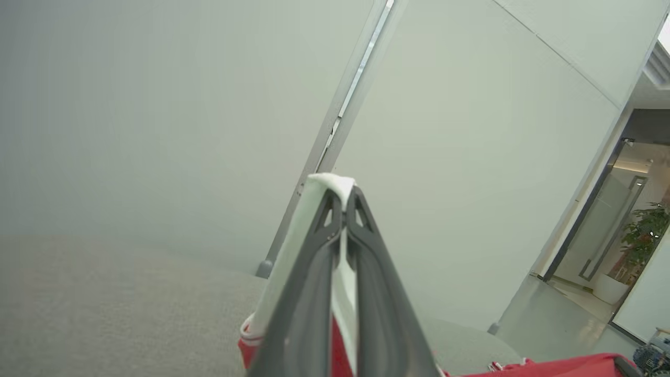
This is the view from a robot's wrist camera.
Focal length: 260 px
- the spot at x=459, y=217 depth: 904 millimetres
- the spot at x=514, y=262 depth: 1014 millimetres
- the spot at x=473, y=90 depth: 803 millimetres
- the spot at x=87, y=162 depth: 632 millimetres
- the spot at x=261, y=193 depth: 742 millimetres
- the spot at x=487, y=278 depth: 1002 millimetres
